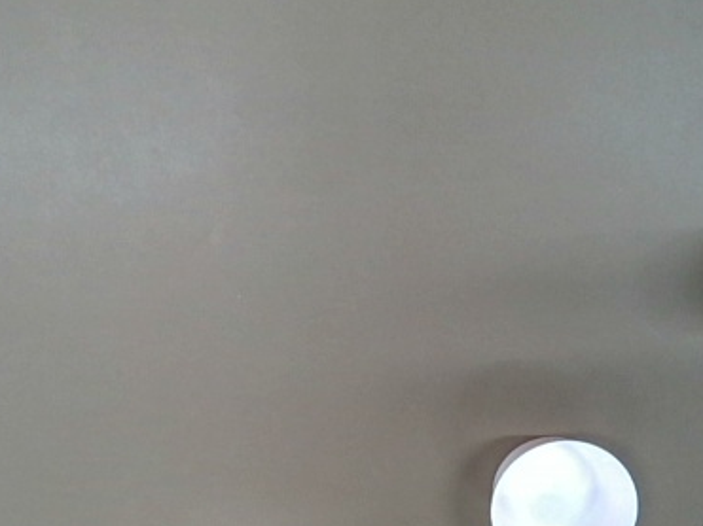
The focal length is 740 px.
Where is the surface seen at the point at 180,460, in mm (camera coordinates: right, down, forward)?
(-151, 175, 629)

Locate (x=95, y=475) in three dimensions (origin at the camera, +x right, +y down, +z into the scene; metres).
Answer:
(-0.229, 0.191, 0.628)

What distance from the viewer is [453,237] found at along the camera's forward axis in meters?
0.621

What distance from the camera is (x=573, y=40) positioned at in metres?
0.610

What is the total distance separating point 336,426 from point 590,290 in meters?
0.242

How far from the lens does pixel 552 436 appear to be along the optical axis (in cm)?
64.1

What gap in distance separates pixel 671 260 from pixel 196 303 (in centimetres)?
39.7

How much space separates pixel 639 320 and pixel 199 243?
37.4 cm

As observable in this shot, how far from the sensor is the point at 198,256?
61.3 centimetres

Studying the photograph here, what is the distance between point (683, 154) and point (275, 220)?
0.334 meters

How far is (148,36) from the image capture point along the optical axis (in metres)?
0.595

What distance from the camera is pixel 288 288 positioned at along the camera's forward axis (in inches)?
24.39

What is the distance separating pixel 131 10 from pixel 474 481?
490 millimetres

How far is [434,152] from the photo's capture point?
0.614 metres

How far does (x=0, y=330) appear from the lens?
613 mm

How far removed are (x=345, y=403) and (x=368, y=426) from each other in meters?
0.028

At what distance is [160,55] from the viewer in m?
0.597

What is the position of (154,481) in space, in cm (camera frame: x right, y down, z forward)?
(-17.6, 19.5, 63.0)
